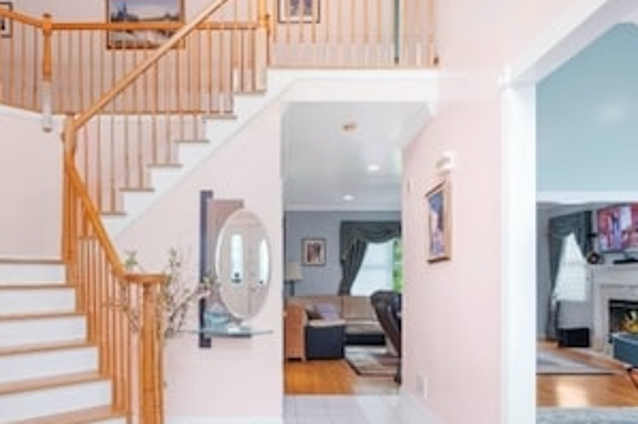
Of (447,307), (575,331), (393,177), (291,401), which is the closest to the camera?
(447,307)

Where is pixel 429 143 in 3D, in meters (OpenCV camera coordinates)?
(0.92, -0.55, 4.83)

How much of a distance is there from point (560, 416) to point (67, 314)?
4.18 metres

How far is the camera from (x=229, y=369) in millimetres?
4362

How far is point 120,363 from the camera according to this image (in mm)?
3430

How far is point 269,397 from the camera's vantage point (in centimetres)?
435

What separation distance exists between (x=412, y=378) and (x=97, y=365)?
9.88 feet

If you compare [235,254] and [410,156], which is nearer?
[235,254]

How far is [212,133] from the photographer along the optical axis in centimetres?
454

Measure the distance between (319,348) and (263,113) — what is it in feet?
14.1

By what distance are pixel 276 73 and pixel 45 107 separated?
2.20 meters

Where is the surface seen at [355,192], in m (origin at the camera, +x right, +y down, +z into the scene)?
(0.56, -0.26, 9.22)

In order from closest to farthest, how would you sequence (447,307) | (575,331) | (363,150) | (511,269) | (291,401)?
(511,269) < (447,307) < (291,401) < (363,150) < (575,331)

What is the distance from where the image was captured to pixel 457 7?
4.22m

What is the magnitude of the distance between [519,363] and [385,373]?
3913mm

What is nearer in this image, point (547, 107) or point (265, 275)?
point (265, 275)

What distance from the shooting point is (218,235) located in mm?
4489

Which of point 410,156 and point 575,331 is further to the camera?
point 575,331

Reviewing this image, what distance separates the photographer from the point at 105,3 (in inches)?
272

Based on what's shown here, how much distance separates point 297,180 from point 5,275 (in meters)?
4.51

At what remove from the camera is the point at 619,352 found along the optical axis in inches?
167

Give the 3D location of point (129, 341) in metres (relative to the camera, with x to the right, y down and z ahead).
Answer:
(-1.22, 0.84, 3.33)

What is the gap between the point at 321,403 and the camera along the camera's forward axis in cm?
512
